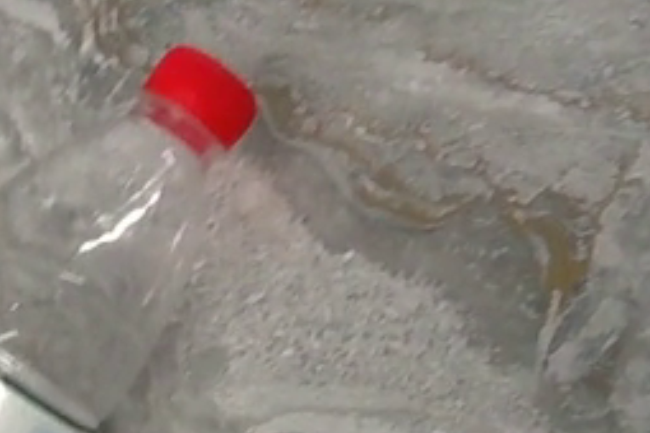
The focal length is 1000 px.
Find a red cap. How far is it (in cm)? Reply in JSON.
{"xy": [192, 80], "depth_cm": 27.7}
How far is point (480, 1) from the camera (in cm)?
31.3
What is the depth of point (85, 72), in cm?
36.0
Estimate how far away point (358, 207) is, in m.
0.292
